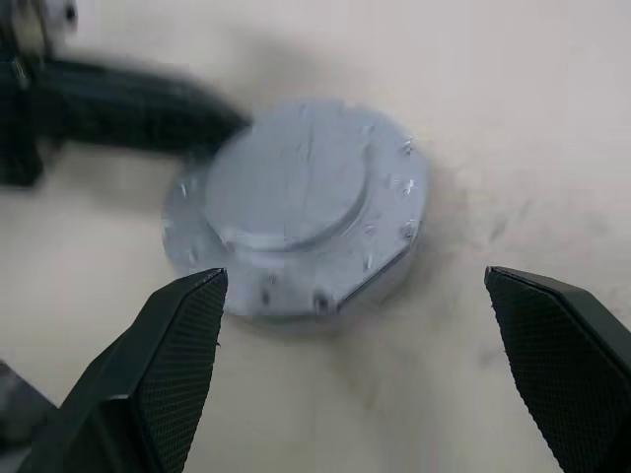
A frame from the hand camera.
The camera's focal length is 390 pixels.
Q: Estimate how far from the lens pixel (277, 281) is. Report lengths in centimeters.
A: 12.0cm
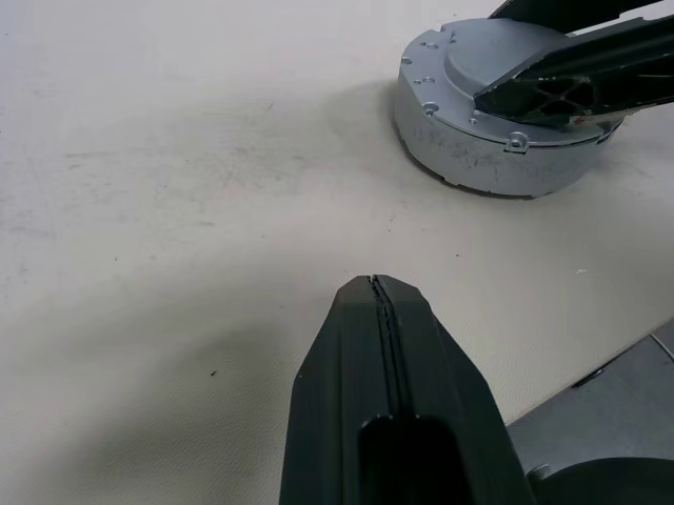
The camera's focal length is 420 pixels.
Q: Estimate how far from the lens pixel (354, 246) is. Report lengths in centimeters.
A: 15.4cm
